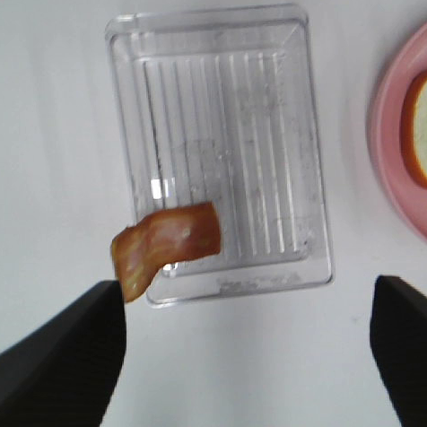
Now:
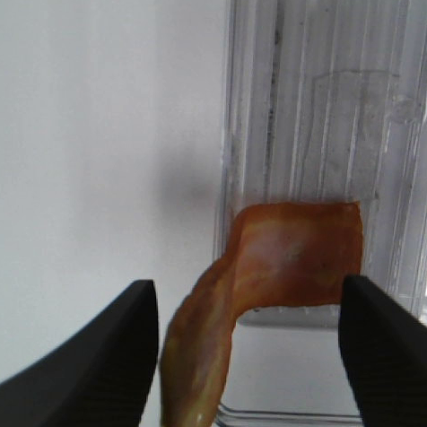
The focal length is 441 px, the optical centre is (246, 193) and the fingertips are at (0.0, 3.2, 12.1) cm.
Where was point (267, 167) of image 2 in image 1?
[162, 193]
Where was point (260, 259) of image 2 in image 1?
[167, 238]
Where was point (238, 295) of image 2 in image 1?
[157, 256]
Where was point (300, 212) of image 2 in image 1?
[183, 211]
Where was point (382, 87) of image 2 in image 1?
[209, 146]
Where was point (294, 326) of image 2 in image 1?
[194, 273]
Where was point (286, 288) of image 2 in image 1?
[185, 251]
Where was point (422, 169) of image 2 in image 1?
[238, 180]
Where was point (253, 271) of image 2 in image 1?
[164, 244]
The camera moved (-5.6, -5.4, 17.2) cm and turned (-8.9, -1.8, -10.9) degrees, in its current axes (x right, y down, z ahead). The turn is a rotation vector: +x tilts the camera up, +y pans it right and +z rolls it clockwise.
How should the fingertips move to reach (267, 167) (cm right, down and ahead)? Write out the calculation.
In image 1: (162, 193)
Lens distortion: small
Without the rotation = (162, 193) rotated by (8.9, 1.8, 10.9) degrees = (183, 110)
Disparity in x = 183 - 267 = -84 px
Pixels from centre = 183 - 246 = -63 px
Depth = (focal length * move right - pixels from centre * move ahead) / disparity = (441 * (-5.6) - (-63) * 17.2) / (-84) = (-2469.6 - (-1083.6)) / (-84) = -1386 / (-84) = 16.5 cm
Right of the camera = (x - centre x) * depth / focal length = (267 - 246) * 16.5 / 441 = 0.8 cm
Down from the camera = (y - centre y) * depth / focal length = (167 - 193) * 16.5 / 441 = -1.0 cm
From the fingertips = (right, down, depth) - fingertips = (0.8, -1.0, 16.5) - (0.0, 3.2, 12.1) = (0.8, -4.2, 4.4) cm
Between the fingers? no
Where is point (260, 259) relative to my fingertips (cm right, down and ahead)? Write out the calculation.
In image 1: (167, 238)
Lens distortion: small
Without the rotation = (167, 238) rotated by (8.9, 1.8, 10.9) degrees = (181, 155)
Disparity in y = 155 - 259 = -104 px
Pixels from centre = 155 - 193 = -38 px
Depth = (focal length * move down - pixels from centre * move ahead) / disparity = (441 * (-5.4) - (-38) * 17.2) / (-104) = (-2381.4 - (-653.6)) / (-104) = -1727.8 / (-104) = 16.6 cm
Right of the camera = (x - centre x) * depth / focal length = (260 - 246) * 16.6 / 441 = 0.5 cm
Down from the camera = (y - centre y) * depth / focal length = (259 - 193) * 16.6 / 441 = 2.5 cm
From the fingertips = (right, down, depth) - fingertips = (0.5, 2.5, 16.6) - (0.0, 3.2, 12.1) = (0.5, -0.7, 4.5) cm
Between the fingers? no
